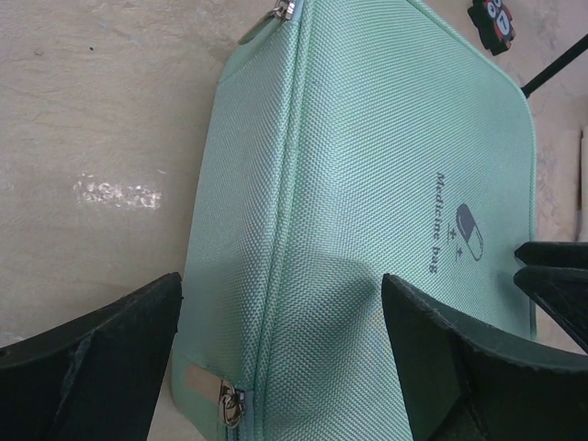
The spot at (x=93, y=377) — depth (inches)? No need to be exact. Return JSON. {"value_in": 3}
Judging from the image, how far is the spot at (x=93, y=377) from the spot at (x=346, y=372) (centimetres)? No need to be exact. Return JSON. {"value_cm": 10}
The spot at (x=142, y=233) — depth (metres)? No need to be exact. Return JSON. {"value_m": 0.20}
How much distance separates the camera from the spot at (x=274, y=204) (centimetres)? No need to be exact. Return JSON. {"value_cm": 14}
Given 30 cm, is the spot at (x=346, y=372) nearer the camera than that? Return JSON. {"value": true}
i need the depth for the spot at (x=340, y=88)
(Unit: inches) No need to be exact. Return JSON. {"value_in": 6}
